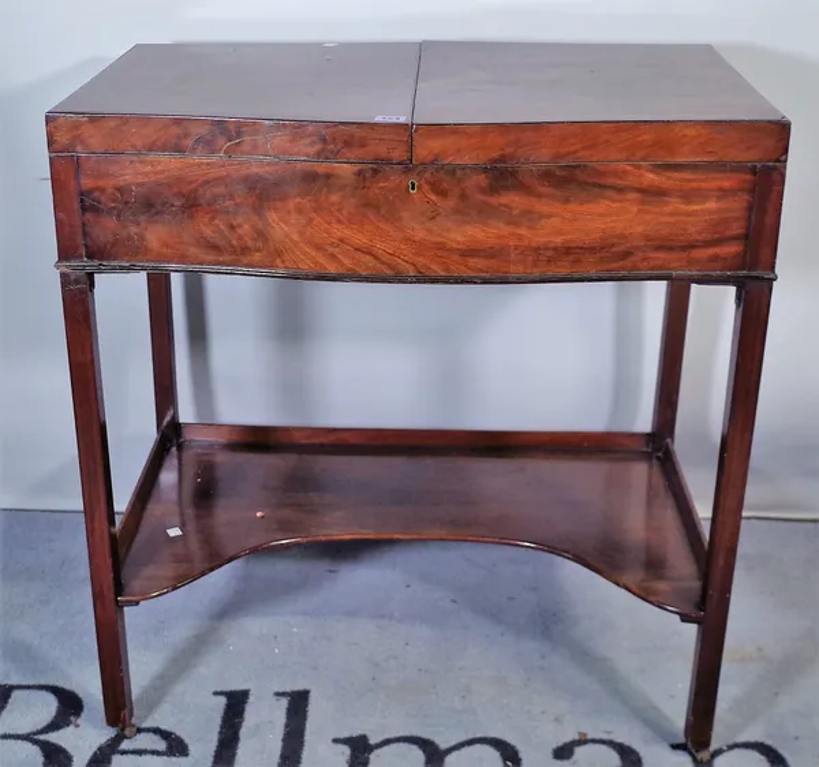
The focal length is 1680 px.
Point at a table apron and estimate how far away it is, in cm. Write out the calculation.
Pixel: (417, 216)
Edge pixels: (83, 210), (750, 221)
Apparent span = √((750 − 83)² + (221 − 210)²) = 667 px
Actual span ≈ 68.8 cm
Distance from the camera = focal length × actual span ÷ apparent span = 1680 × 68.8 ÷ 667 = 173.3 cm
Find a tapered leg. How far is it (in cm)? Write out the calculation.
Pixel: (726, 507)
Edge pixels: (698, 752), (759, 281)
Apparent span = √((759 − 698)² + (752 − 281)²) = 475 px
Actual span ≈ 53.3 cm
Distance from the camera = focal length × actual span ÷ apparent span = 1680 × 53.3 ÷ 475 = 188.5 cm
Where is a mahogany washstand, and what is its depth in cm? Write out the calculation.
Pixel: (418, 217)
Edge pixels: (63, 288), (767, 299)
Apparent span = √((767 − 63)² + (299 − 288)²) = 704 px
Actual span ≈ 74.1 cm
Distance from the camera = focal length × actual span ÷ apparent span = 1680 × 74.1 ÷ 704 = 176.8 cm
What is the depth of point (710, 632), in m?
1.979
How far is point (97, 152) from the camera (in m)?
1.721
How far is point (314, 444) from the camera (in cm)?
231.0
